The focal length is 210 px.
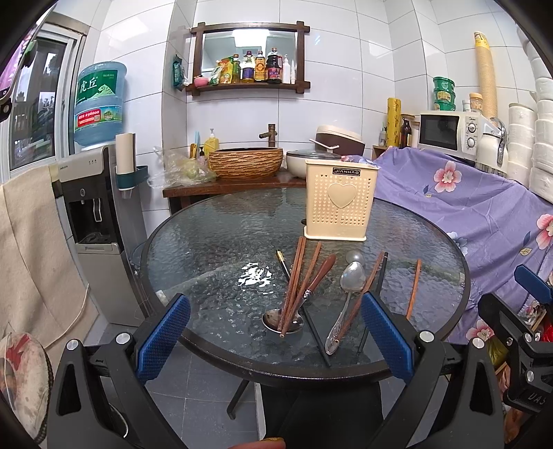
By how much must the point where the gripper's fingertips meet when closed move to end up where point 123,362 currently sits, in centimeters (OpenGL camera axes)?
(-5.4, -1.2, 8.0)

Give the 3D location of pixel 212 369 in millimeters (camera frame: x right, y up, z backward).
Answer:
(-288, -620, -779)

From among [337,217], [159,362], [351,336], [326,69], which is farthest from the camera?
[326,69]

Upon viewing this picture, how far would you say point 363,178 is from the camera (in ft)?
1.21

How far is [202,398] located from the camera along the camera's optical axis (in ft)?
2.09

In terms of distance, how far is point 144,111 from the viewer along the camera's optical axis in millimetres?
754

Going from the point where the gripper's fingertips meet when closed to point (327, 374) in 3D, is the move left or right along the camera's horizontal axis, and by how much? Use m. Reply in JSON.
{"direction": "right", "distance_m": 0.050}

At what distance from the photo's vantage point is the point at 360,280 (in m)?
0.28

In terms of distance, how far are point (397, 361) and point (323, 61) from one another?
1585 mm

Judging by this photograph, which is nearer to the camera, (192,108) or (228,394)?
(228,394)

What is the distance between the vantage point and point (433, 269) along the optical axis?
320 mm

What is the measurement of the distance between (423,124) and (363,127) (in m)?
0.47

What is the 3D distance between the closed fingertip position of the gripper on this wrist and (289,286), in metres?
0.16

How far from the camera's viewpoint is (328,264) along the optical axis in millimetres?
314

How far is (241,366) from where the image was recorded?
0.581 feet

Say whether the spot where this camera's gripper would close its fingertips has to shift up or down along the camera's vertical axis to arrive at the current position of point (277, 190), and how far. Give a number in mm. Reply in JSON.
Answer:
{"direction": "up", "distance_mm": 197}

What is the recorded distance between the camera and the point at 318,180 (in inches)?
15.01

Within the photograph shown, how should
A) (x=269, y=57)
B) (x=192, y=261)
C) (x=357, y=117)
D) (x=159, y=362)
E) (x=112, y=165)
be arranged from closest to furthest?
(x=159, y=362) → (x=192, y=261) → (x=112, y=165) → (x=269, y=57) → (x=357, y=117)

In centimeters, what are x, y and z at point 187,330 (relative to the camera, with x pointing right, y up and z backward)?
(-10.4, -11.5, -21.6)

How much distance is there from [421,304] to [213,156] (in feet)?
3.22

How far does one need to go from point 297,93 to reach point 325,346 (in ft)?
4.60

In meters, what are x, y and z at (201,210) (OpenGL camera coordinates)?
(-0.222, 0.064, -0.603)

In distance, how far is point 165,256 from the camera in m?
0.37

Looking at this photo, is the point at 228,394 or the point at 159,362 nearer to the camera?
the point at 159,362

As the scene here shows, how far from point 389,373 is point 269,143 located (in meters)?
1.26

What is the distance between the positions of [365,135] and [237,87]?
36.83 inches

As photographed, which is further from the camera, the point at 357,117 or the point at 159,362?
the point at 357,117
